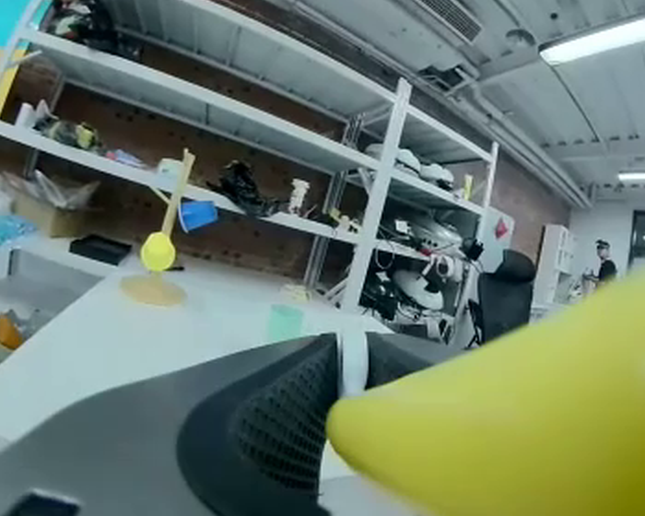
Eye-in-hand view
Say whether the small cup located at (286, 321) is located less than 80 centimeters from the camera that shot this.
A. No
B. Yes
B
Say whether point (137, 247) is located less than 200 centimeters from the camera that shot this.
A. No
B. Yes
B
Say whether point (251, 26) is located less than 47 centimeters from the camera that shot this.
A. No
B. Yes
A
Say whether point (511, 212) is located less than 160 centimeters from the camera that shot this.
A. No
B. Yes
A
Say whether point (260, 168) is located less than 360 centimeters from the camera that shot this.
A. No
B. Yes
B
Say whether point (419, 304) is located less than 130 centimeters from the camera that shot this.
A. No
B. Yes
A
